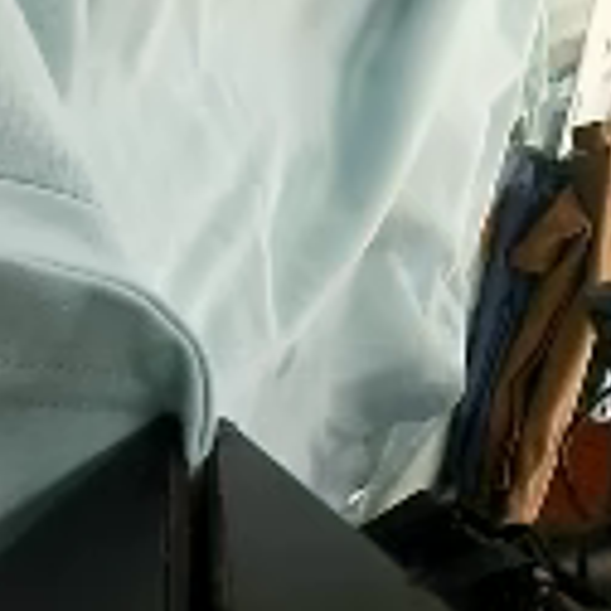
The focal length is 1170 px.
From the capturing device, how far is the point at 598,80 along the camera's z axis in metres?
1.083

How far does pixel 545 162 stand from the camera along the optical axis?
0.803 m

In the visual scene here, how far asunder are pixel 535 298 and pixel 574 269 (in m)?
0.033

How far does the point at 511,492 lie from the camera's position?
834 millimetres

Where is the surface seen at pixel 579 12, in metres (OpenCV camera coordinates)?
(0.213, -0.229, 0.923)

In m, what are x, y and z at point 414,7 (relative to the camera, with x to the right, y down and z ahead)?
(0.039, -0.108, 0.424)

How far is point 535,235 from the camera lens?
76.3 cm

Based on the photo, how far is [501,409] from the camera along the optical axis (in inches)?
32.27

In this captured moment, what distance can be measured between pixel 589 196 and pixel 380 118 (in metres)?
0.396

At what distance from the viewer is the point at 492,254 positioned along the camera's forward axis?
755mm

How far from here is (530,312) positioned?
0.793 metres

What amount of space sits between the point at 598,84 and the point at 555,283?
37.7 cm

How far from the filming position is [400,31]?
419mm

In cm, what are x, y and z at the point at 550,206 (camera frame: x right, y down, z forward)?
(15.9, -6.5, 77.2)

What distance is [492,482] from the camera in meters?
0.843
